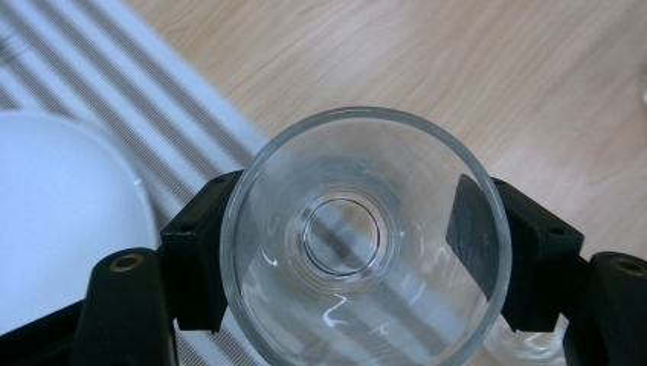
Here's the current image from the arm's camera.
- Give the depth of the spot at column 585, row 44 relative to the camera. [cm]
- 22.8 cm.
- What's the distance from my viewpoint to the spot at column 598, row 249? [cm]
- 20.7 cm.
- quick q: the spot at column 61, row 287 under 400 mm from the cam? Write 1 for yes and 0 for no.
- 1
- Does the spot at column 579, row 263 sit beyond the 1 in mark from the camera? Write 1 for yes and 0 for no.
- 1
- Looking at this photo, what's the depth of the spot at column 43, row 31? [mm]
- 250 mm.
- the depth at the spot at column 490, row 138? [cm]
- 22.1 cm.
